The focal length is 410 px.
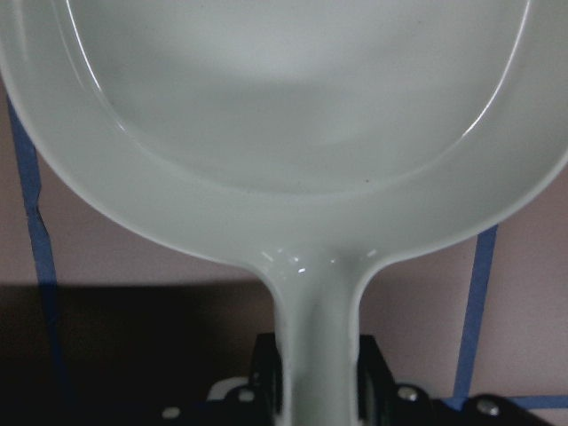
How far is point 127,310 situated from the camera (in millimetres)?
232

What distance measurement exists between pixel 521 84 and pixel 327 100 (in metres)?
0.083

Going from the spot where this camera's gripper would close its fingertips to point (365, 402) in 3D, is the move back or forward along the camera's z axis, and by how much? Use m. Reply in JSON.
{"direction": "back", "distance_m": 0.024}

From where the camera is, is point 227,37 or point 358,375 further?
point 227,37

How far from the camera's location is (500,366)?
249 mm

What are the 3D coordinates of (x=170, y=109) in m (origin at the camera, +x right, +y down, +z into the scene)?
(-0.053, -0.047, 0.189)

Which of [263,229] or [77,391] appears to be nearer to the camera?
[263,229]

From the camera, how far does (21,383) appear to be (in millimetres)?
244

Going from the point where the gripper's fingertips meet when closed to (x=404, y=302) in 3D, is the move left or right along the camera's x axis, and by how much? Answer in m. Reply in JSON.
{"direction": "right", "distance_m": 0.056}

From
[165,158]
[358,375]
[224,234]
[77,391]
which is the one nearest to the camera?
[358,375]

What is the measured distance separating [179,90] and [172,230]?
0.069 metres

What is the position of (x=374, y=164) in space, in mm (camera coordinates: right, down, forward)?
(42, -23, 197)

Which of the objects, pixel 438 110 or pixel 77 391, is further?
pixel 77 391

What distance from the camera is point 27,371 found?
24.1cm

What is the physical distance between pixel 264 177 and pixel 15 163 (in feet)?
0.414

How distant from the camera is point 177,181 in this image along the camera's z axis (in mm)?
185

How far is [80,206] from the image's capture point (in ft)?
0.703

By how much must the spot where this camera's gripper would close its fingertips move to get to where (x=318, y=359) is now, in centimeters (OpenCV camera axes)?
(-0.1, -0.7, -1.8)

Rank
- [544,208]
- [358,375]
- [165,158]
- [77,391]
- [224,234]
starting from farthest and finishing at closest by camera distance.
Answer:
1. [77,391]
2. [544,208]
3. [165,158]
4. [224,234]
5. [358,375]

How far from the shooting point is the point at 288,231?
0.567 ft

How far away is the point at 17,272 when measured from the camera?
0.733ft

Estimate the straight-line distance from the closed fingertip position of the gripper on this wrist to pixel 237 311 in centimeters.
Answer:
8.4

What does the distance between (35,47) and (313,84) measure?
0.113 m

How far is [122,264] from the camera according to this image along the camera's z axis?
224 millimetres

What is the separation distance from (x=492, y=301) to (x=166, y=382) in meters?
0.196

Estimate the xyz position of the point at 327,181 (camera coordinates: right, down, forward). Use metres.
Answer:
(0.020, -0.015, 0.198)
